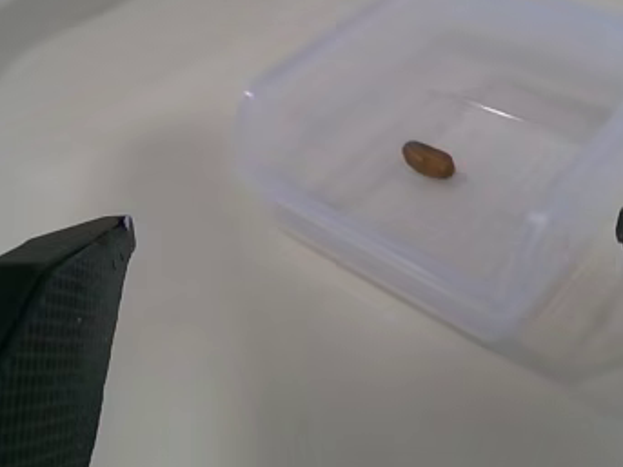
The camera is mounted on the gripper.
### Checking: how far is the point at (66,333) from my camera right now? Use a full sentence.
The point at (66,333) lies at roughly 79 mm from the camera.

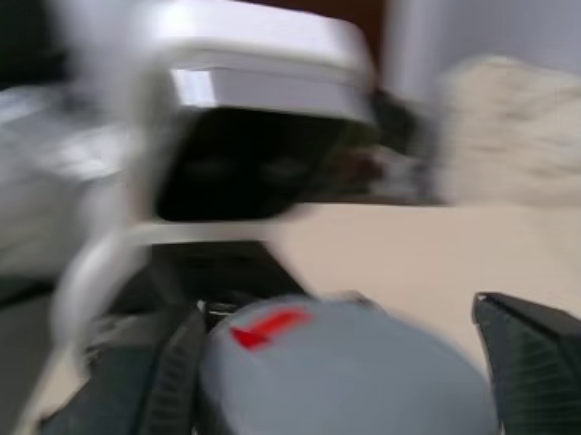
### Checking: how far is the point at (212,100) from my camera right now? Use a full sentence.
The point at (212,100) lies at roughly 111 mm from the camera.

